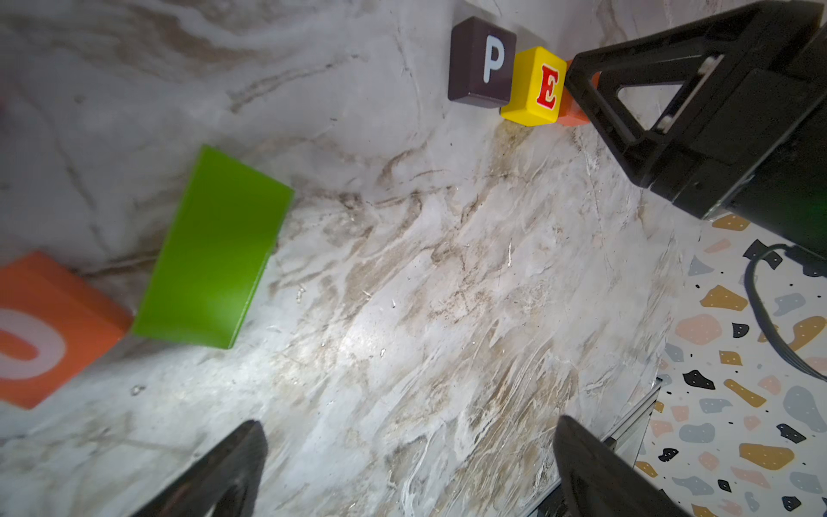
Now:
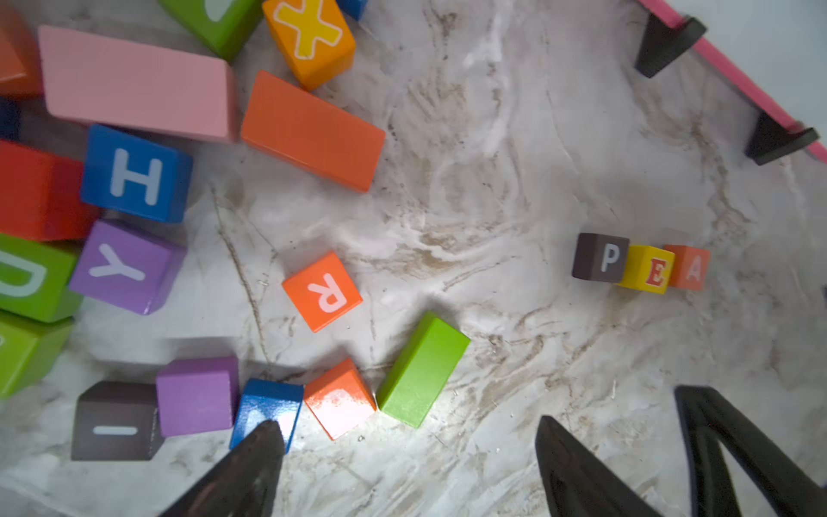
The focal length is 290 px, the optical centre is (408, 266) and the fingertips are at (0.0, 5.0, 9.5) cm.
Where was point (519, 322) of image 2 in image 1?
[383, 171]
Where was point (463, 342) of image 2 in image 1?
[278, 197]
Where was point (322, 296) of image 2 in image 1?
out of view
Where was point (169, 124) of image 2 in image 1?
out of view
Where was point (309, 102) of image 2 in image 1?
out of view
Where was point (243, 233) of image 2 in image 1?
out of view
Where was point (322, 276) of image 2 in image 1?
out of view
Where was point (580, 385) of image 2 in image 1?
[473, 255]
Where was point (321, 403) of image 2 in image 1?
out of view
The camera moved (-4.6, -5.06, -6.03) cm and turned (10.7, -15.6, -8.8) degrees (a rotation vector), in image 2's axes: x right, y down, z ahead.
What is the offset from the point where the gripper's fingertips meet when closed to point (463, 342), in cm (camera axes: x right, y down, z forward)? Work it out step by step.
Same point in image 1: (278, 197)
Lens distortion: small
Without the rotation = (278, 197) rotated by (-10.7, 15.6, 8.8) degrees = (373, 244)
Parallax in y = 244 - 342 = -98 px
Pixels from centre = 244 - 266 = -22 px
Depth = (focal length · move down - pixels from centre · move ahead) / parallax = (290 · (-5.06) - (-22) · (-6.03)) / (-98) = (-1467.4 - 132.66) / (-98) = -1600.06 / (-98) = 16.3 cm
Right of the camera ≈ 3.1 cm
Down from the camera ≈ 4.0 cm
From the fingertips = (right, down, depth) - fingertips = (3.1, 4.0, 16.3) - (0.0, 5.0, 9.5) = (3.1, -1.0, 6.8) cm
Between the fingers? no
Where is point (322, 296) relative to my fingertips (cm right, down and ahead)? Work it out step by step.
Same point in image 1: out of view, so can't triangulate
Depth ≈ 14.7 cm
Right of the camera = (x - centre x) · depth / focal length = (322 - 408) · 14.7 / 290 = -4.4 cm
Down from the camera = (y - centre y) · depth / focal length = (296 - 266) · 14.7 / 290 = 1.5 cm
From the fingertips = (right, down, depth) - fingertips = (-4.4, 1.5, 14.7) - (0.0, 5.0, 9.5) = (-4.4, -3.5, 5.2) cm
Between the fingers? no
